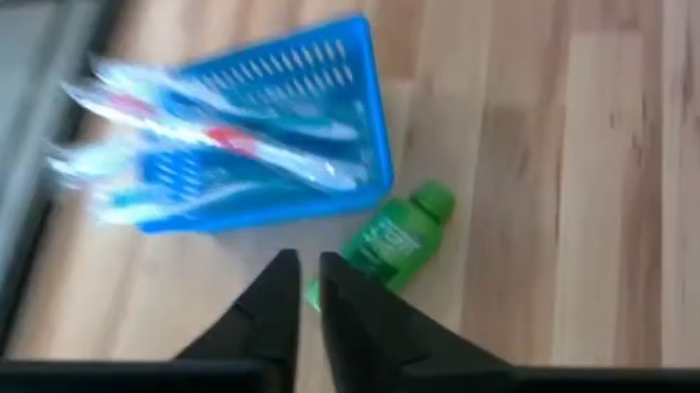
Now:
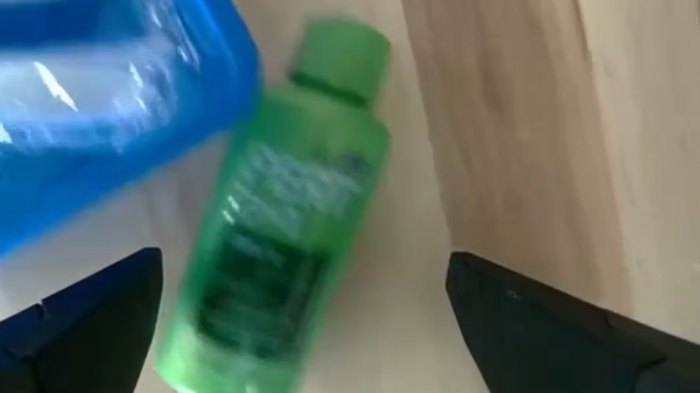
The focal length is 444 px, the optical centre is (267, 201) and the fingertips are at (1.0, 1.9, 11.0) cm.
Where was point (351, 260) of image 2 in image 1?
[410, 278]
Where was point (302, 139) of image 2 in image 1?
[404, 222]
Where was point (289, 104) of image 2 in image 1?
[404, 207]
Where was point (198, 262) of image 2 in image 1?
[346, 252]
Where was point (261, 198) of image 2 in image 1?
[378, 237]
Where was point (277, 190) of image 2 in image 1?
[386, 236]
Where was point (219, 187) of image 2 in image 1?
[365, 226]
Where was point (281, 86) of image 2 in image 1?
[405, 200]
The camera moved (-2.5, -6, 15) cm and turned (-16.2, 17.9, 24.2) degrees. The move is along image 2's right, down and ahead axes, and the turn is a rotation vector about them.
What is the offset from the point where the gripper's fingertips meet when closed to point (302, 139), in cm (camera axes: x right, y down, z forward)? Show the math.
Same point in image 1: (404, 222)
Lens distortion: small
Without the rotation = (404, 222) rotated by (16.2, -17.9, -24.2) degrees = (237, 70)
Parallax in y = 70 − 139 = -69 px
Pixels from centre = 70 − 201 = -131 px
Depth = (focal length × move down − pixels from centre × move ahead) / parallax = (444 × (-6) − (-131) × 15) / (-69) = (-2664 − (-1965)) / (-69) = -699 / (-69) = 10.1 cm
Right of the camera = (x − centre x) × depth / focal length = (302 − 267) × 10.1 / 444 = 0.8 cm
Down from the camera = (y − centre y) × depth / focal length = (139 − 201) × 10.1 / 444 = -1.4 cm
Offset = (right, down, depth) − fingertips = (0.8, -1.4, 10.1) − (1.0, 1.9, 11.0) = (-0.2, -3.3, -0.9) cm
Would the fingertips close on that exact spot? no
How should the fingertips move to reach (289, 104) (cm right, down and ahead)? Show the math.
Same point in image 1: (404, 207)
Lens distortion: small
Without the rotation = (404, 207) rotated by (16.2, -17.9, -24.2) degrees = (231, 55)
Parallax in x = 231 − 289 = -58 px
Pixels from centre = 231 − 267 = -36 px
Depth = (focal length × move right − pixels from centre × move ahead) / parallax = (444 × (-2.5) − (-36) × 15) / (-58) = (-1110 − (-540)) / (-58) = -570 / (-58) = 9.8 cm
Right of the camera = (x − centre x) × depth / focal length = (289 − 267) × 9.8 / 444 = 0.5 cm
Down from the camera = (y − centre y) × depth / focal length = (104 − 201) × 9.8 / 444 = -2.1 cm
Offset = (right, down, depth) − fingertips = (0.5, -2.1, 9.8) − (1.0, 1.9, 11.0) = (-0.5, -4.0, -1.2) cm
Would the fingertips close on that exact spot? no
